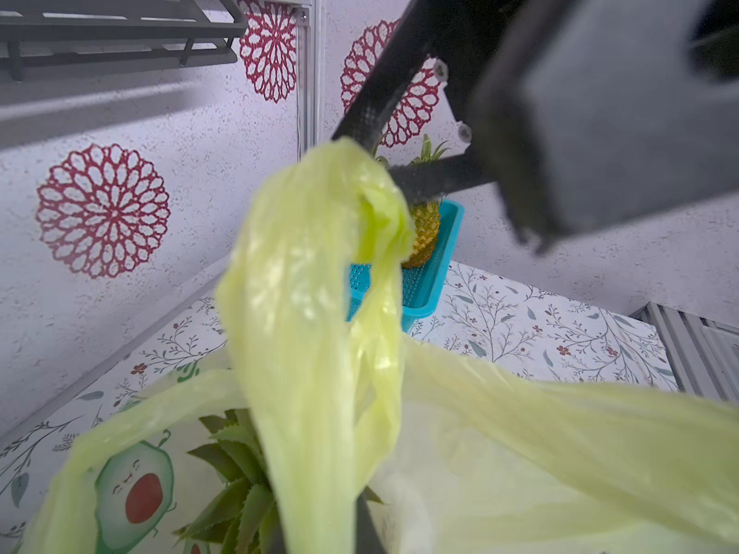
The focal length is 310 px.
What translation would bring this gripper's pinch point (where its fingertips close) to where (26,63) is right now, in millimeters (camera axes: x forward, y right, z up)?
(103, -242, 199)

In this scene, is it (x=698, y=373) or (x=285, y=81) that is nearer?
(x=698, y=373)

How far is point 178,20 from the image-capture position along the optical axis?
0.326 metres

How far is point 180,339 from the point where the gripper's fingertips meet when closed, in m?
0.439

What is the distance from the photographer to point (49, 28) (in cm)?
19.6

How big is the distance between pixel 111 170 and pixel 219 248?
226 mm

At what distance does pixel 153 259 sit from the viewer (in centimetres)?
43.7

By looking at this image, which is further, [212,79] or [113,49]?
[212,79]

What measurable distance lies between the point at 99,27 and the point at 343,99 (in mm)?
492

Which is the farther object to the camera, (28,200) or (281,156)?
(281,156)

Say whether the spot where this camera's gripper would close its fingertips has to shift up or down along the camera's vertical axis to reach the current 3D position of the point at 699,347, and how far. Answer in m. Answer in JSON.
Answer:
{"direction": "down", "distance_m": 0.054}

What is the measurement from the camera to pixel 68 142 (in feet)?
0.988

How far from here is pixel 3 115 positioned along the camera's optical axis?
0.815ft

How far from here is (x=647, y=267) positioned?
0.618 metres

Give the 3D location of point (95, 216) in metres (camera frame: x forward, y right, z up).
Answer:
(0.346, -0.340, 0.070)

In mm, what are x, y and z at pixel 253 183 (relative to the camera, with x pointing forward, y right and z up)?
(601, -237, 177)

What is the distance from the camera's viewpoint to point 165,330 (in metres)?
0.445

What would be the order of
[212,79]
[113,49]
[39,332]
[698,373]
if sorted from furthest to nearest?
1. [698,373]
2. [212,79]
3. [39,332]
4. [113,49]

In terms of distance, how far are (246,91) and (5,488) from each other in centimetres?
58.4

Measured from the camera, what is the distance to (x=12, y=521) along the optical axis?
25.5 cm

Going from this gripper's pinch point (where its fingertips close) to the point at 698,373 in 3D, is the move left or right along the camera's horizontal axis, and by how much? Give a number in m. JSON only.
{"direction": "right", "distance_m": 0.478}

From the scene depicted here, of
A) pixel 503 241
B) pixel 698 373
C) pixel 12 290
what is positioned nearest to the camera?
pixel 12 290

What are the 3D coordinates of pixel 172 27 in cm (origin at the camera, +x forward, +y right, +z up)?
(28.0, -19.4, 23.0)

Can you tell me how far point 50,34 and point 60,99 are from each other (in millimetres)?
126

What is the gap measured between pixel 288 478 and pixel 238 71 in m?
0.590

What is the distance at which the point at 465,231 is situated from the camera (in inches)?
28.05

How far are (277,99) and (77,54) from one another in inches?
15.89
